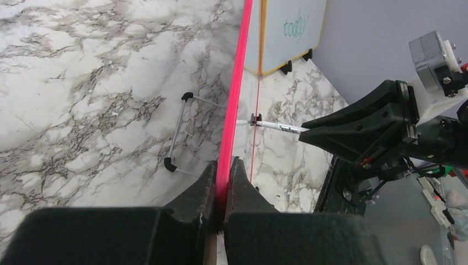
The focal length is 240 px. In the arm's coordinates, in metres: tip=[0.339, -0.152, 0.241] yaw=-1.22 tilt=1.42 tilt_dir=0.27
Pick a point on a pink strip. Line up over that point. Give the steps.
Pink strip: at (233, 101)
Going straight down, the gripper lands at: (141, 222)
Offset right in the image ~ -0.013 m (measured in the arm's xy plane; from this camera angle, the point appears right of the landing spot)
Offset up in the image ~ 0.024 m
Image right, in the arm's axes = (cos(yaw), sin(yaw)) = (cos(-1.22), sin(-1.22)) = (0.344, -0.939)
Image up, in the arm's axes = (-sin(yaw), cos(yaw)) = (0.939, 0.344)
Move = offset right * image right + offset up * image up = -0.013 * (0.344, -0.939) + 0.024 * (0.939, 0.344) = (0.018, 0.020) m
Goal = tip + move = (0.339, -0.152) + (0.018, 0.020) = (0.357, -0.132) m
Distance to move = sqrt(0.018**2 + 0.020**2) = 0.027 m
Lined up before the move (within 0.02 m)? 0.027 >= 0.02, so no
